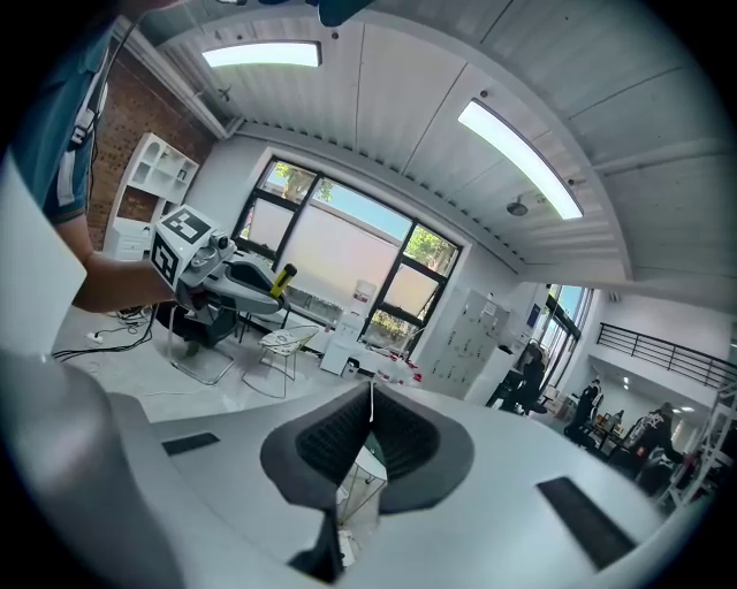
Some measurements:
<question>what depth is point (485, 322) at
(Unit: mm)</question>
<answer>About 2427mm.</answer>
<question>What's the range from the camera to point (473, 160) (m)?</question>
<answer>About 1.447m.</answer>
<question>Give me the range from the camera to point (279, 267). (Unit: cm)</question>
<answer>About 277.5cm.</answer>
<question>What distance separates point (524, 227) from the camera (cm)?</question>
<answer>About 195.6cm.</answer>
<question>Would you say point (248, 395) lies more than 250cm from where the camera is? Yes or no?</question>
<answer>No.</answer>
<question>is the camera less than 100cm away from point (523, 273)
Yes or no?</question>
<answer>No.</answer>
